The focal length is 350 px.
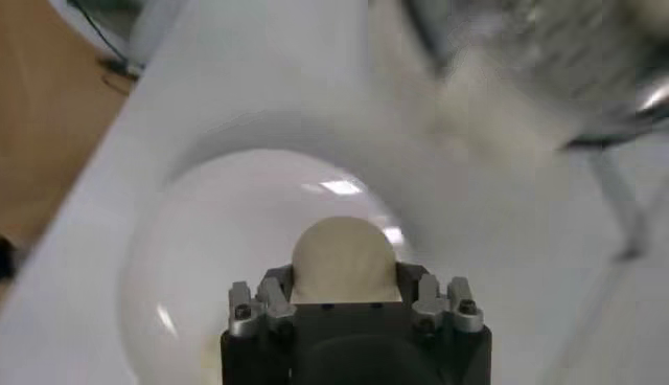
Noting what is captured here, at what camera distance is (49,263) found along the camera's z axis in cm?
36.1

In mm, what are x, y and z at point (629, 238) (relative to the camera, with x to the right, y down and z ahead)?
(377, 51, 438)

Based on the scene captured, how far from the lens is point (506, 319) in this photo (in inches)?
16.79

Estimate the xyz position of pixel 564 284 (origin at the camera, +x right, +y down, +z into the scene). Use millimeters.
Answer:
(289, 108, 432)

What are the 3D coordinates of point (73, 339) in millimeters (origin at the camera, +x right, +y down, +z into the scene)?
(-284, 152, 367)

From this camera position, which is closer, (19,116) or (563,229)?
(563,229)

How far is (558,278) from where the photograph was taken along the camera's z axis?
431 mm

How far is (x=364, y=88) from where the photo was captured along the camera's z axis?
1.281 ft

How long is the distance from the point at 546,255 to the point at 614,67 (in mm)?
243

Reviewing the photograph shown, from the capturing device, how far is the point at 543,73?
0.845 feet

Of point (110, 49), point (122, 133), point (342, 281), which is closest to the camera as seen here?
point (342, 281)

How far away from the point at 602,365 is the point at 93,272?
0.63 m

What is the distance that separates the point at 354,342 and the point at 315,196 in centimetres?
25.7

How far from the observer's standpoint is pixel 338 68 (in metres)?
0.39

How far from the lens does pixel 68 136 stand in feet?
3.46

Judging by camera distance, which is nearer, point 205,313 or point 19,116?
point 205,313

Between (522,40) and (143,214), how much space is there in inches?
14.68

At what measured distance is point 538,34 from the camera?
25.5cm

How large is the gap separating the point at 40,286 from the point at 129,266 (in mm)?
99

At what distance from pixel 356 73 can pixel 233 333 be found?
1.063 feet

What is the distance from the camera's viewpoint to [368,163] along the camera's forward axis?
1.300 feet

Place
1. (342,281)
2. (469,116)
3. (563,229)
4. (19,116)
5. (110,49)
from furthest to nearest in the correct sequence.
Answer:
(19,116) > (110,49) > (563,229) > (342,281) > (469,116)

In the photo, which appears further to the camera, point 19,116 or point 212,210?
point 19,116
